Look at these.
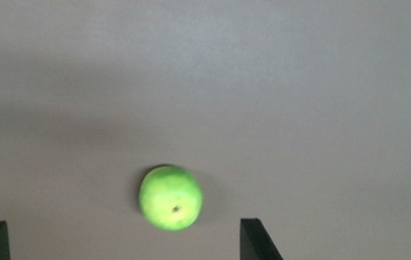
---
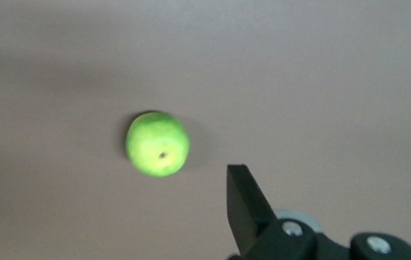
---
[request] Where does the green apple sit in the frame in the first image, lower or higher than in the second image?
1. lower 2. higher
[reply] 1. lower
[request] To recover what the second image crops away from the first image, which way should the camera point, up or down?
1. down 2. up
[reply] 2. up
